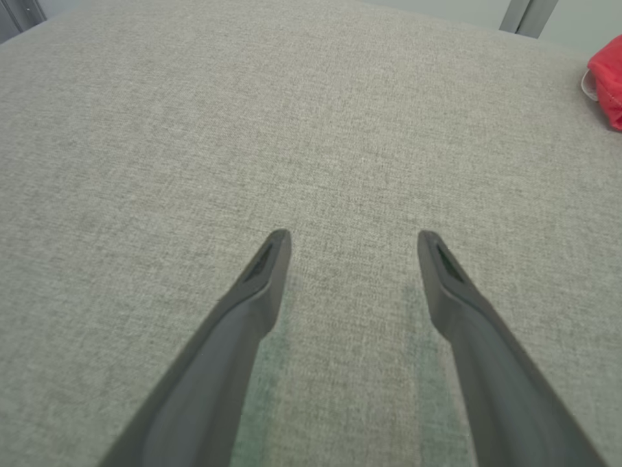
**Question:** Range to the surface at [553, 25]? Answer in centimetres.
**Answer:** 49.0 cm.

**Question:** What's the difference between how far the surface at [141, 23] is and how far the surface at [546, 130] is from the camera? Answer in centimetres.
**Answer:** 6.9 cm.

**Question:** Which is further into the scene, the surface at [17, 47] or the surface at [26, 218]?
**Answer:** The surface at [17, 47].

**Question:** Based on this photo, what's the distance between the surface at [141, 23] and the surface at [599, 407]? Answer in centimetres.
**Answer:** 34.9 cm.

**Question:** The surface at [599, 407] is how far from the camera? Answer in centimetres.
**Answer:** 9.8 cm.

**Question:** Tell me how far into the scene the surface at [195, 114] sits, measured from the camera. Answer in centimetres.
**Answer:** 17.4 cm.

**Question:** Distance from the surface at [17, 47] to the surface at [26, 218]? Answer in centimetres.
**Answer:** 17.5 cm.

